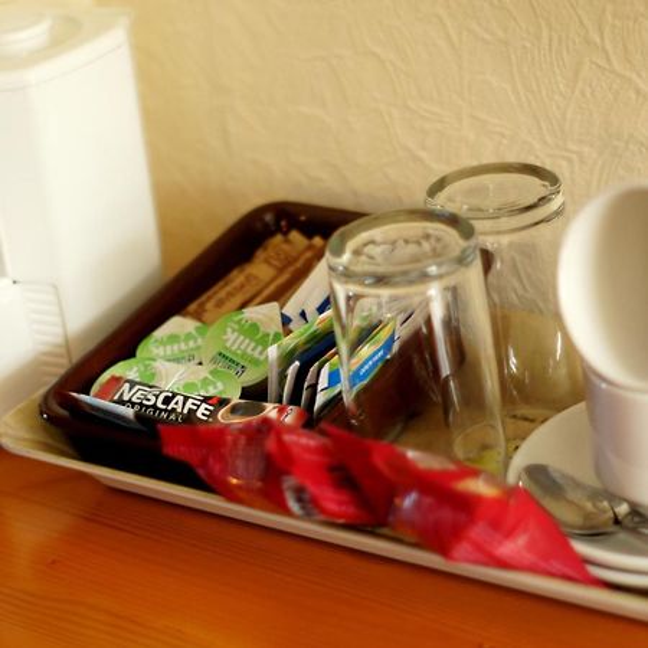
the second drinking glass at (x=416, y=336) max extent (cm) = 11.9
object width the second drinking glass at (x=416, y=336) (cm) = 7.2
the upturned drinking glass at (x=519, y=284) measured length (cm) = 13.1
